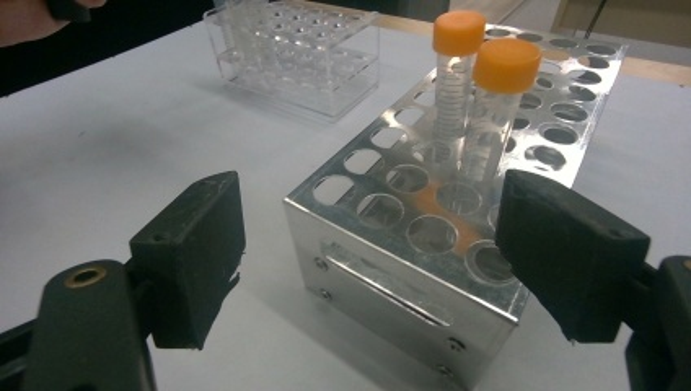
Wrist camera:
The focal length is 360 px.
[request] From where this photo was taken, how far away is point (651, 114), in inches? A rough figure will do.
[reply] 12 in
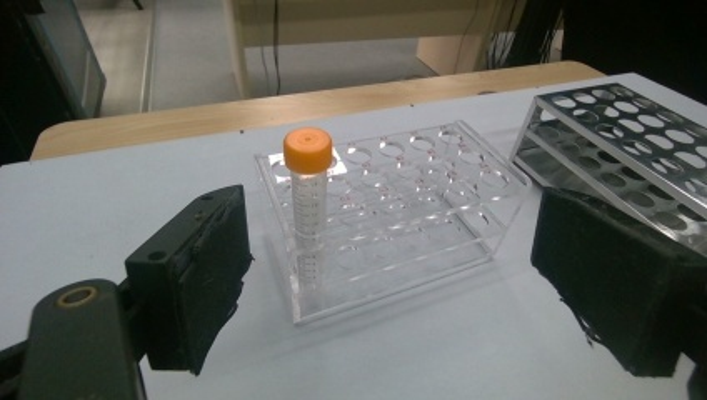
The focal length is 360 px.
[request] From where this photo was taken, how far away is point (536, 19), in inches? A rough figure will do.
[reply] 52 in
